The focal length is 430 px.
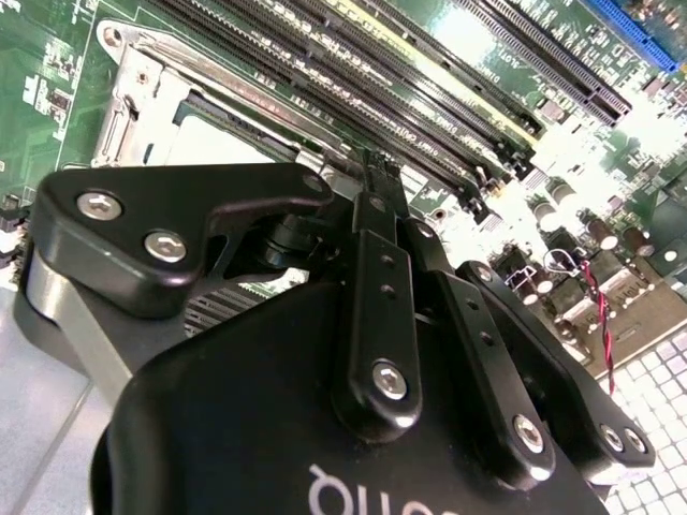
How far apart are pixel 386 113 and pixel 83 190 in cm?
9.9

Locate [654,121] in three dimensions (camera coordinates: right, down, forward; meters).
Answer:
(0.109, -0.047, 0.146)

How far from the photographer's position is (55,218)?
67 mm

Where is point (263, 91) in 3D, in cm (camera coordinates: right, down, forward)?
(-2.6, -5.4, 14.0)

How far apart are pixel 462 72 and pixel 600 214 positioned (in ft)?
0.274

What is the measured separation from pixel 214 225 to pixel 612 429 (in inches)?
3.73

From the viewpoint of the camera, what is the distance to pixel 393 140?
14.9cm

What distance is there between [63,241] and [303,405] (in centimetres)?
4.6

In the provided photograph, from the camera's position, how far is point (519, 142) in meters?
0.145

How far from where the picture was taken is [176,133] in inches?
5.64

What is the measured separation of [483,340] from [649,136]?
114mm

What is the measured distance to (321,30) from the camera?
12.8 centimetres

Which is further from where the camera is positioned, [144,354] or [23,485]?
[23,485]

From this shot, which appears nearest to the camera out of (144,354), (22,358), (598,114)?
(144,354)

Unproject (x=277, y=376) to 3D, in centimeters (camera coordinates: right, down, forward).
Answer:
(-1.0, 1.9, 6.7)

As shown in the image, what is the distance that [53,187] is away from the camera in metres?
0.071

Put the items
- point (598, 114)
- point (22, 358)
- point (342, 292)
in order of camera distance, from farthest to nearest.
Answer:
point (22, 358) > point (598, 114) > point (342, 292)

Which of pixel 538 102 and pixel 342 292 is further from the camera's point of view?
pixel 538 102

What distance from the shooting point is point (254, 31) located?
0.419 ft

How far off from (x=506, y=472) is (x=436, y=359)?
1.01 inches

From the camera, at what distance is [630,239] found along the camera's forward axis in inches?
6.65

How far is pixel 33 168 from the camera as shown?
160 millimetres
